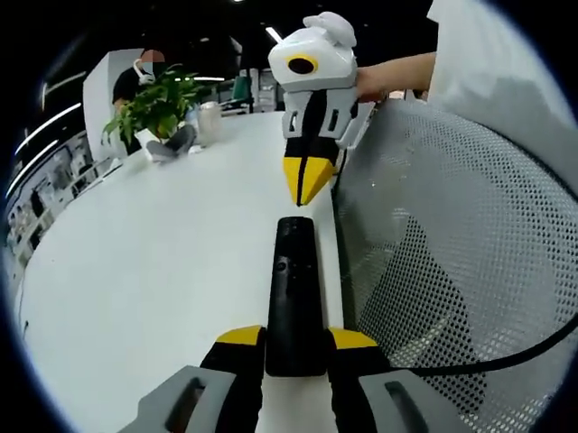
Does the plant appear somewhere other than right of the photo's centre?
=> Yes
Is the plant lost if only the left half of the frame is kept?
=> No
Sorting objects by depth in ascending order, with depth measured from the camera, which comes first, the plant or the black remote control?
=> The black remote control
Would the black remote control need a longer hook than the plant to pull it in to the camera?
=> No
